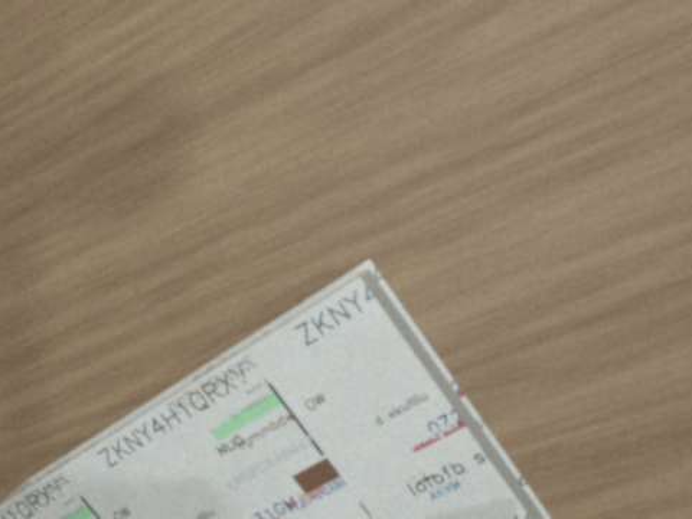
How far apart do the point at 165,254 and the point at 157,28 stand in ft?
0.208

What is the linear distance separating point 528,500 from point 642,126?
110mm

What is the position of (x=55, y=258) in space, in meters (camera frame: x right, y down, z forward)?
(-0.090, 0.000, 0.179)

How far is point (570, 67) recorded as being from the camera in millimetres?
137

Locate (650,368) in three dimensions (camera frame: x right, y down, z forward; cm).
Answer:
(8.5, 3.0, 15.3)

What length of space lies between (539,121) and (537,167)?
12 mm

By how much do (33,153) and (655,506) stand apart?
0.212 m

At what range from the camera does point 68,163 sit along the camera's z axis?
17.0cm

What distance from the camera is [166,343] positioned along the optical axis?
18.0 centimetres

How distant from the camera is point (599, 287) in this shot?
0.493ft

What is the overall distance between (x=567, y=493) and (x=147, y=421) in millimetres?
127

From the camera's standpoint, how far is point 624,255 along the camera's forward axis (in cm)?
14.7

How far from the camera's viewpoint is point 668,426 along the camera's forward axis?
0.514 ft

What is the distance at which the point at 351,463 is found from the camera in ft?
0.521

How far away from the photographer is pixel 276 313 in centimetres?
17.0

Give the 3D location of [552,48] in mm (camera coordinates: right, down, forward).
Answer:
(51, -52, 137)

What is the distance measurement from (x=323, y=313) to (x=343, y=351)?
0.038 ft

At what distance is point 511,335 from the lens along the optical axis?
0.519 ft
